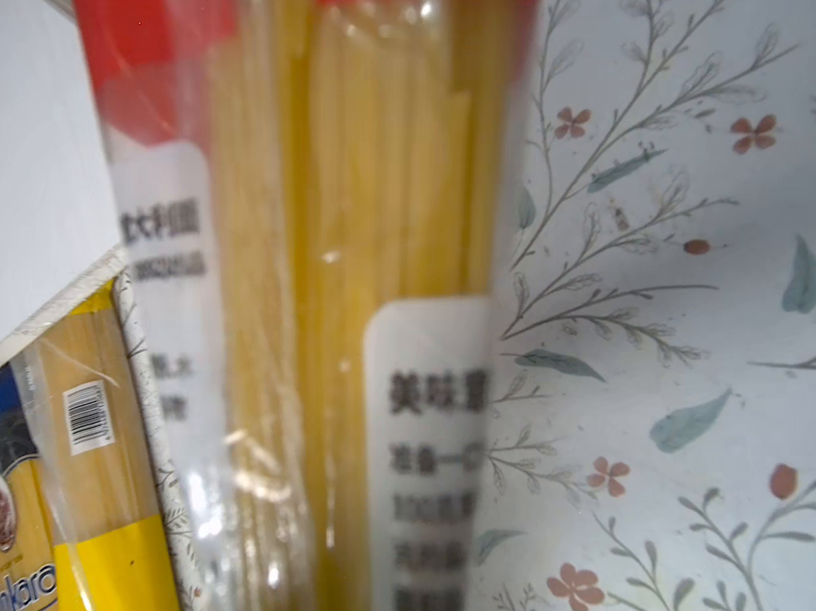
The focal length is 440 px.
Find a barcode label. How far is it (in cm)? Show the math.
Location: (90, 429)
Edge pixels: (80, 385), (93, 448)
Apparent span = sqrt((93 - 80)^2 + (448 - 385)^2) = 64 px
Real span ≈ 3.8 cm
Depth = focal length * real span / apparent span = 440 * 3.8 / 64 = 26.1 cm
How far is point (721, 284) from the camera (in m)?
0.165
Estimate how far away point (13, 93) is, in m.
0.251
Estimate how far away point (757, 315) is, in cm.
16.1
